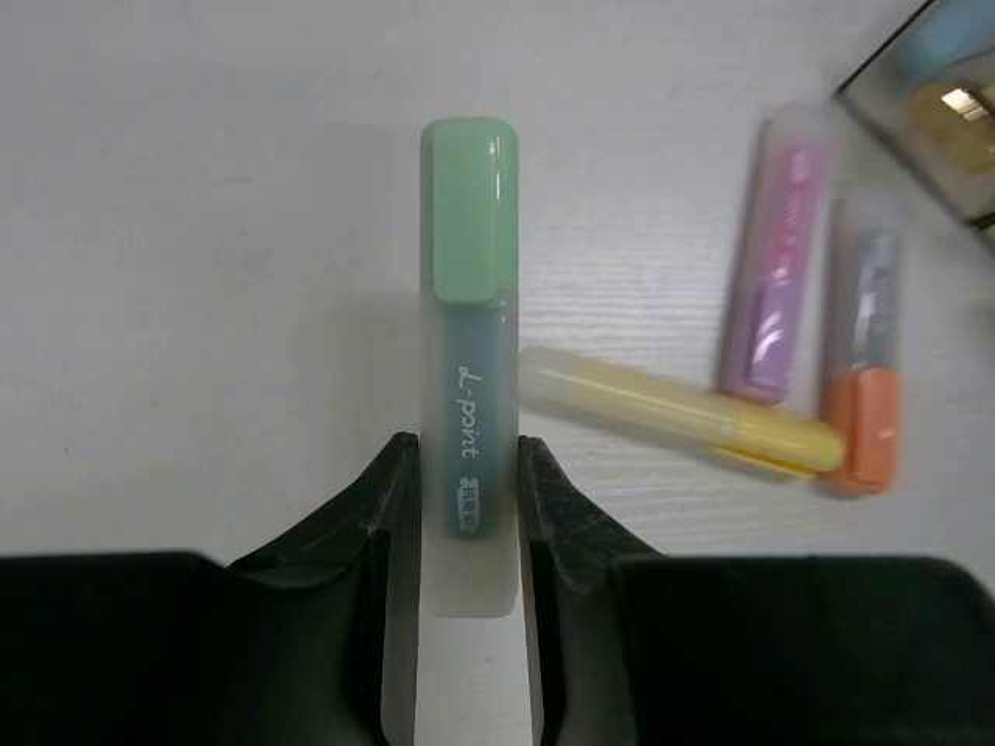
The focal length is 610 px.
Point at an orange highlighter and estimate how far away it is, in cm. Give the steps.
Position in the image: (862, 407)
Edges: (829, 339), (895, 341)
Apparent size = sqrt((895 - 829)^2 + (341 - 339)^2) = 66 px
True size ≈ 2.3 cm
Distance from the camera = focal length * true size / apparent size = 610 * 2.3 / 66 = 21.3 cm
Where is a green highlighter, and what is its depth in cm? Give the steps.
Position in the image: (468, 154)
Edges: (468, 118), (471, 616)
Apparent size = sqrt((471 - 468)^2 + (616 - 118)^2) = 498 px
True size ≈ 11.6 cm
Distance from the camera = focal length * true size / apparent size = 610 * 11.6 / 498 = 14.2 cm
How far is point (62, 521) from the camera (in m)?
0.213
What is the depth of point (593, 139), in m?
0.241
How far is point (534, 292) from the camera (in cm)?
23.2
